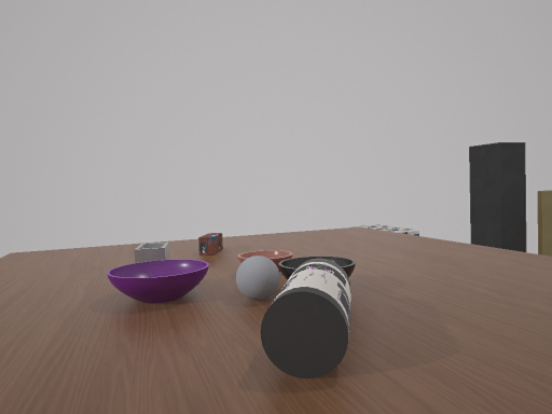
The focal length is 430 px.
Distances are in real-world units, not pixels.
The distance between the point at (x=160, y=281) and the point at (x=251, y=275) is 11 cm.
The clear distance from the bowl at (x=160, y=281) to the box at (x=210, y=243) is 29 cm.
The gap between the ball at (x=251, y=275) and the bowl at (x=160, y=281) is 4 cm.
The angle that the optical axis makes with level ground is 3 deg.
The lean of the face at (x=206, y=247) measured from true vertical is 0 deg.
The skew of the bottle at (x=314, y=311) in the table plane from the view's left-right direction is 79 deg.
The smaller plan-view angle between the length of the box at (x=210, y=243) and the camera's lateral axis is 84 deg.
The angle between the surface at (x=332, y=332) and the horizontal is 90 deg.
